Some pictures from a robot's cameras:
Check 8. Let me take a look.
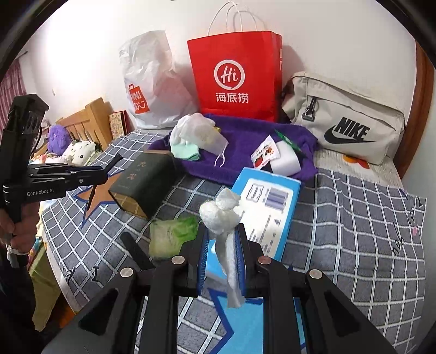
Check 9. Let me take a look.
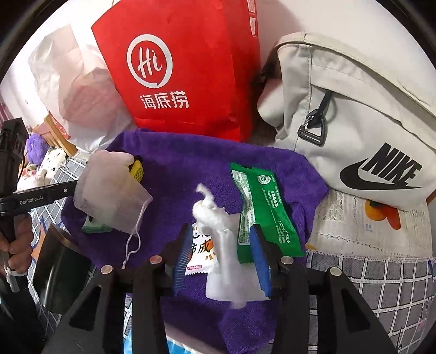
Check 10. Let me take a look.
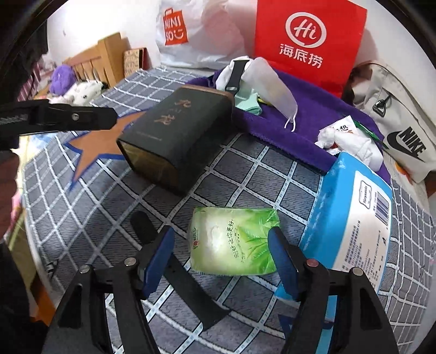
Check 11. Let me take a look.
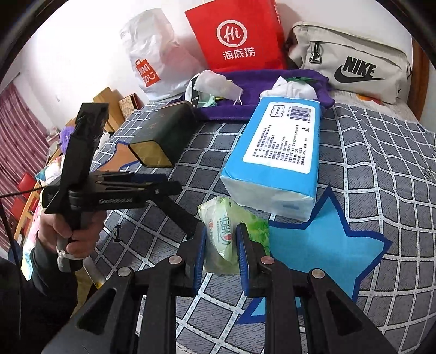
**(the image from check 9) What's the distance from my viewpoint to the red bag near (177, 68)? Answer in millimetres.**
The red bag near (177, 68) lies at roughly 159 millimeters from the camera.

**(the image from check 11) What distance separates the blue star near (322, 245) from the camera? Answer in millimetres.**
Along the camera's viewing axis, the blue star near (322, 245) is 136 millimeters out.

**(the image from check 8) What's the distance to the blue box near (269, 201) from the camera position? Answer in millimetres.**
The image puts the blue box near (269, 201) at a depth of 198 millimeters.

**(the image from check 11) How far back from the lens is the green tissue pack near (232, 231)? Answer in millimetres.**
The camera sees the green tissue pack near (232, 231) at a depth of 105 millimeters.

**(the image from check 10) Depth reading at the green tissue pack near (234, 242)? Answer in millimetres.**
The scene depth at the green tissue pack near (234, 242) is 131 millimeters.

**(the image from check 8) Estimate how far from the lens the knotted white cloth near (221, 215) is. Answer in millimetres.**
Seen from the camera, the knotted white cloth near (221, 215) lies at a depth of 110 millimeters.

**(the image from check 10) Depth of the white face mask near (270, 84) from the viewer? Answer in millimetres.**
The range from the camera to the white face mask near (270, 84) is 208 millimeters.

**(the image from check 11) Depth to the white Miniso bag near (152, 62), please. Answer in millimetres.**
The scene depth at the white Miniso bag near (152, 62) is 361 millimeters.

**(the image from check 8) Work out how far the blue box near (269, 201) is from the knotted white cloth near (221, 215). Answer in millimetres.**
The direct distance between the blue box near (269, 201) and the knotted white cloth near (221, 215) works out to 105 millimeters.

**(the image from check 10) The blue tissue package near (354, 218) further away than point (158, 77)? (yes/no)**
no

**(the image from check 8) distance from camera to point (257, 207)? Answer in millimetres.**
In camera coordinates, point (257, 207) has a depth of 194 millimeters.

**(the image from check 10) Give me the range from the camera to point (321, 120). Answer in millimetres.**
Point (321, 120) sits 251 millimeters from the camera.

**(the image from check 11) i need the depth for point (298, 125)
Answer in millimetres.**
The image puts point (298, 125) at a depth of 162 millimeters.

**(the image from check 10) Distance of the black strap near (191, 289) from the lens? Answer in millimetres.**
The depth of the black strap near (191, 289) is 126 millimeters.

